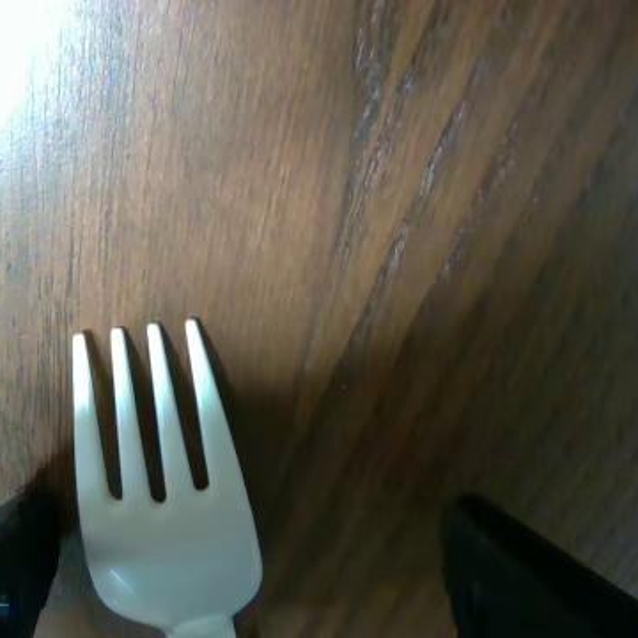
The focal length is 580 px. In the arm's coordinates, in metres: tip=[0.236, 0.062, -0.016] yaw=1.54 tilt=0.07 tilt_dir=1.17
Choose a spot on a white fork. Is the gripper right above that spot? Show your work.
White fork: at (174, 560)
Going straight down, the gripper lands at: (234, 524)
Error right in the picture ≈ -0.010 m
Error up in the picture ≈ 0.000 m
Picture right, in the arm's axes = (cos(yaw), sin(yaw)) = (cos(1.54), sin(1.54)) = (0.031, 1.000)
Picture up, in the arm's axes = (-sin(yaw), cos(yaw)) = (-1.000, 0.031)
Move = error right · picture right + error up · picture up = -0.010 · (0.031, 1.000) + 0.000 · (-1.000, 0.031) = (0.000, -0.010) m
Target = tip + move = (0.236, 0.062) + (0.000, -0.010) = (0.236, 0.052) m
Length of the move = √(0.000² + (-0.010)²) = 0.010 m
Lined up (within 0.02 m)? 0.010 < 0.02, so yes
